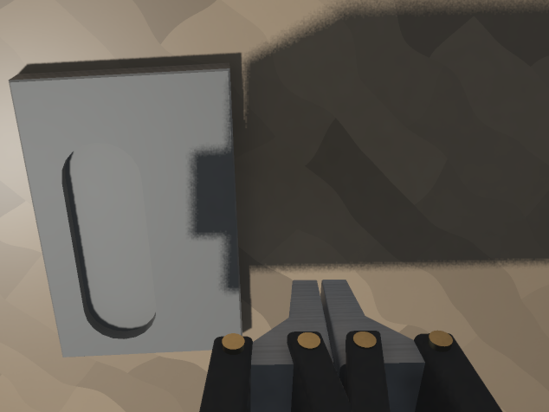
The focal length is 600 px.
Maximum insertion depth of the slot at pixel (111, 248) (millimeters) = 4
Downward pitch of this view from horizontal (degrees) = 66
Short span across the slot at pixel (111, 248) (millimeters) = 22
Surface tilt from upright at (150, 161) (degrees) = 90
